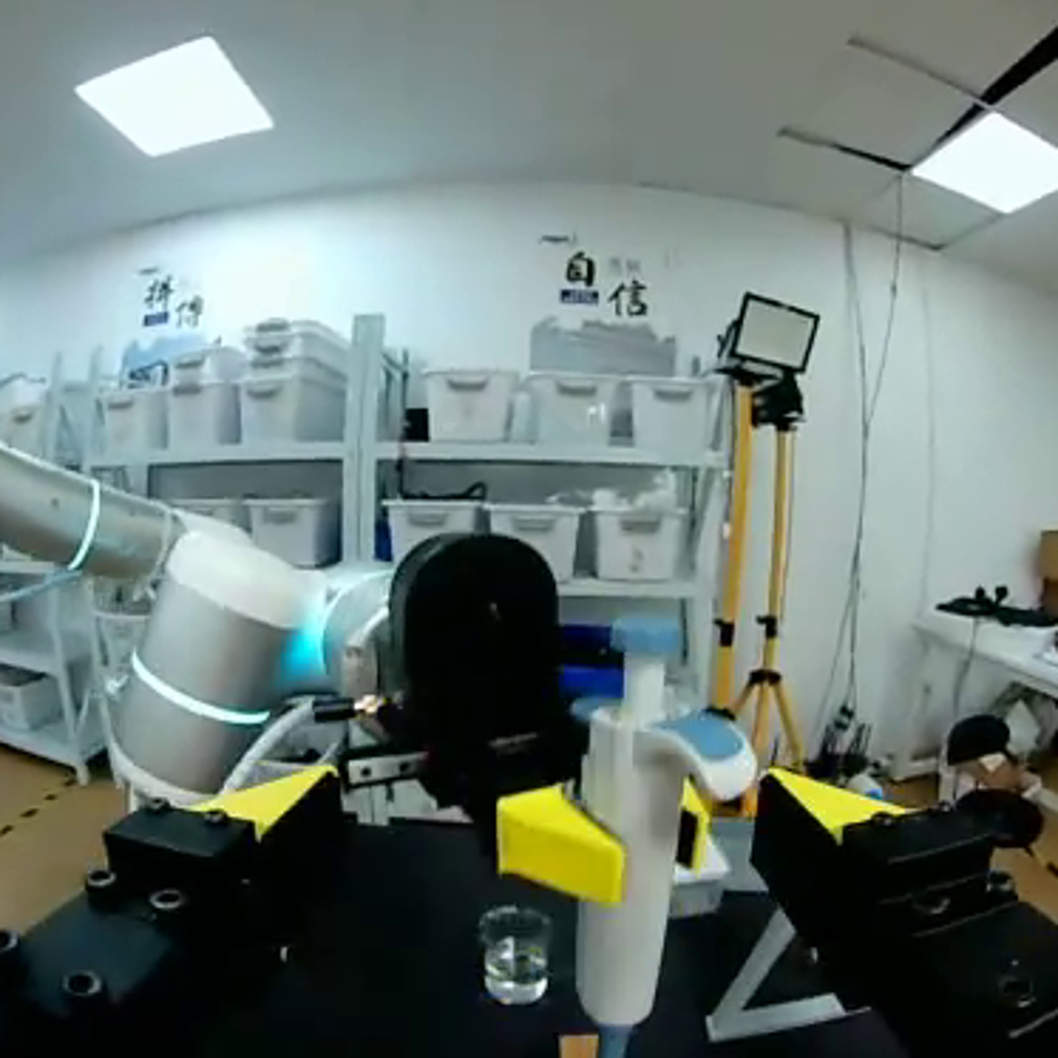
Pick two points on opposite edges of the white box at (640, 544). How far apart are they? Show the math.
Real size ≈ 26.4 cm
Opposite edges: (597, 544), (682, 544)
Size in the image = 682 - 597 = 85 px
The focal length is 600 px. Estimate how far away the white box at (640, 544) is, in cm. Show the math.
Depth = focal length · real size / size in the image = 600 · 26.4 / 85 = 186.4 cm
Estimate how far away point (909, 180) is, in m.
1.790
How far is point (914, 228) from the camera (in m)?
2.182
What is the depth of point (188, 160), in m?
1.712
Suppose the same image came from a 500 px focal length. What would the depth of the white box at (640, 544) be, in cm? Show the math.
Depth = focal length · real size / size in the image = 500 · 26.4 / 85 = 155.3 cm
